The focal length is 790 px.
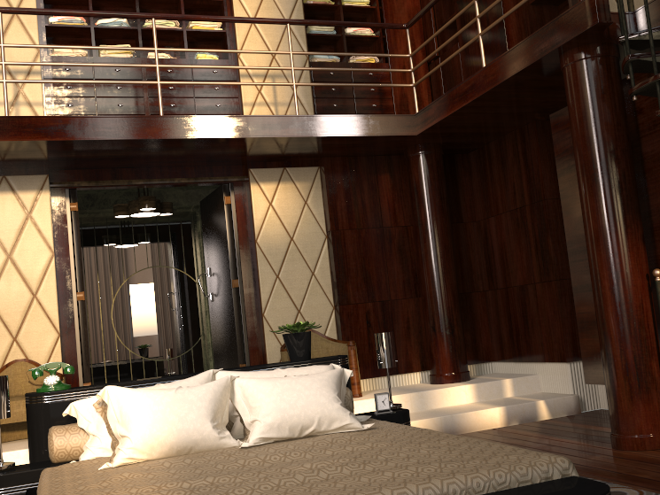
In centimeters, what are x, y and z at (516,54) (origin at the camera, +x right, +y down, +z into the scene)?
(112, -115, 467)

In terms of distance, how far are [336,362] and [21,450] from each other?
2188 millimetres

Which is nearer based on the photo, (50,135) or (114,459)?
(114,459)

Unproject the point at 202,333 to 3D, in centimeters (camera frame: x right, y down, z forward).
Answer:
(-128, 87, 795)

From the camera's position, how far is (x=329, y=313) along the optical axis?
20.9 ft

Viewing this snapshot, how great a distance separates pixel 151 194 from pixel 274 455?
5.32 m

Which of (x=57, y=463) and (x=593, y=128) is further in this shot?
(x=593, y=128)

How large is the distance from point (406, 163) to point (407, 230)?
0.57m

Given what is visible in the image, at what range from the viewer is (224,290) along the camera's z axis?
6.53m

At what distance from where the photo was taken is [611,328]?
4170 millimetres

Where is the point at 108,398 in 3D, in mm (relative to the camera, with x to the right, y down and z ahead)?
(-867, 590, 3107)

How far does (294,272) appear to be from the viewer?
20.8ft

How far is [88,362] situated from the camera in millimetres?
5911

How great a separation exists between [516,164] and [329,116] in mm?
1552

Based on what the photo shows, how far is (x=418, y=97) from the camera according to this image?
6.96 metres

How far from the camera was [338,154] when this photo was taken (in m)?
6.40

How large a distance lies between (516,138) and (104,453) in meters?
4.12

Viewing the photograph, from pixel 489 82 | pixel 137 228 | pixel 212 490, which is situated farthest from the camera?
pixel 137 228

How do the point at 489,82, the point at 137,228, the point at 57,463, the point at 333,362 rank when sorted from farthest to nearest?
the point at 137,228 > the point at 489,82 > the point at 333,362 > the point at 57,463

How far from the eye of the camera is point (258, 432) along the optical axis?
3.08 m

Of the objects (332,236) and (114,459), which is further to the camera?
(332,236)

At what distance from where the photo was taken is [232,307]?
6340 millimetres

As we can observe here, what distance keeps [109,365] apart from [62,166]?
2.45 metres
